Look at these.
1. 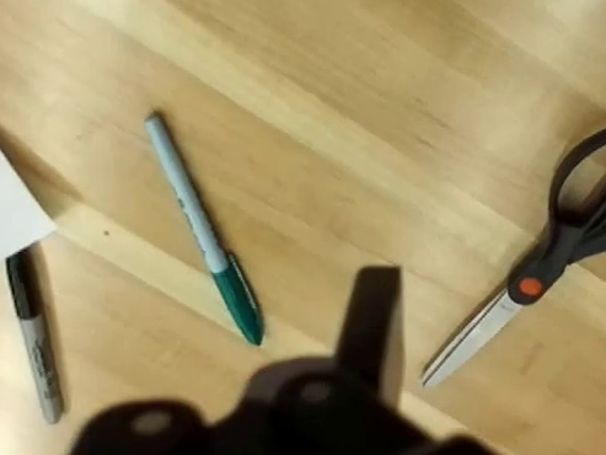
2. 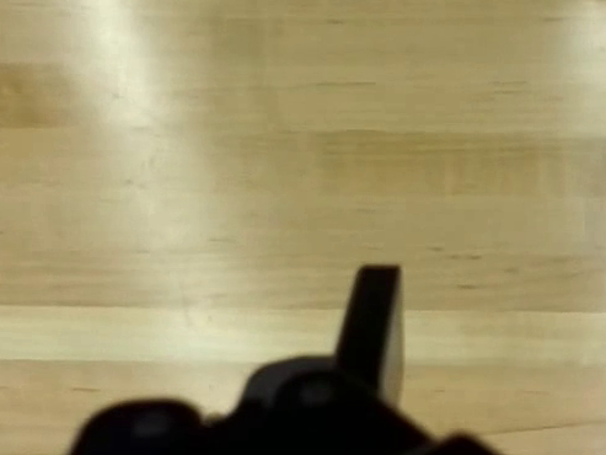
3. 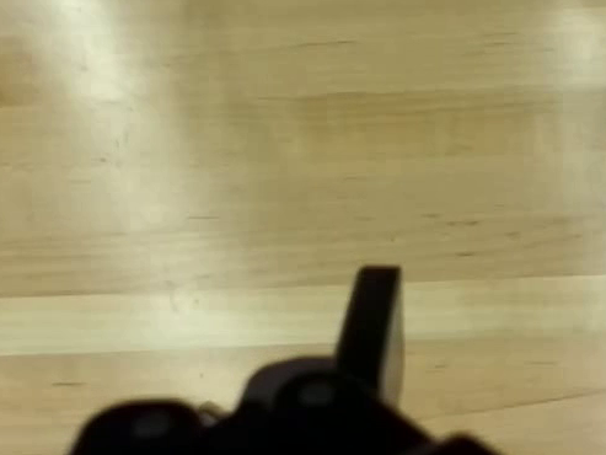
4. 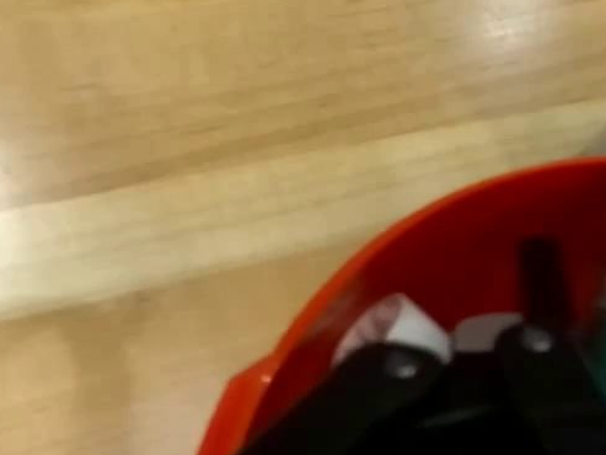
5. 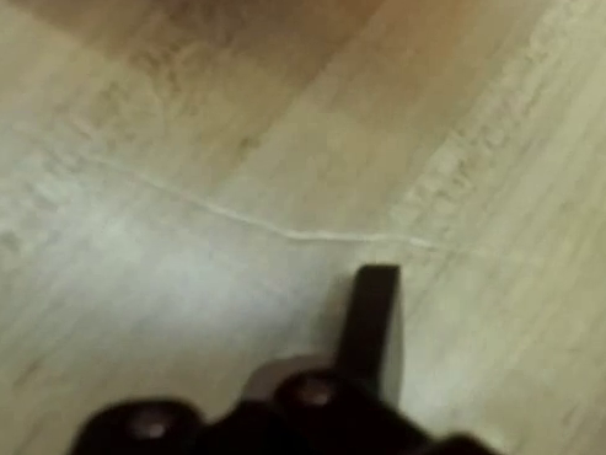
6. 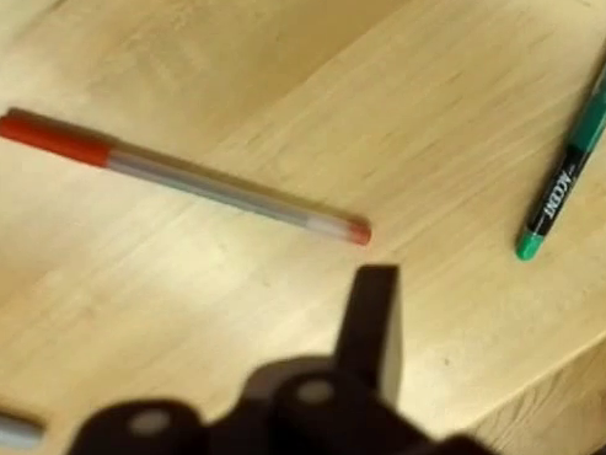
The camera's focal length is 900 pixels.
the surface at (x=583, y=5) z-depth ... 35.0 cm
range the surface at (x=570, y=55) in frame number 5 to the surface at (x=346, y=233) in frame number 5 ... 6.1 cm
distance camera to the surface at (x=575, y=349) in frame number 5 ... 17.1 cm
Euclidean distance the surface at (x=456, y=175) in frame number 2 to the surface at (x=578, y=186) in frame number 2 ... 4.9 cm
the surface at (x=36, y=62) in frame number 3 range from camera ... 35.5 cm
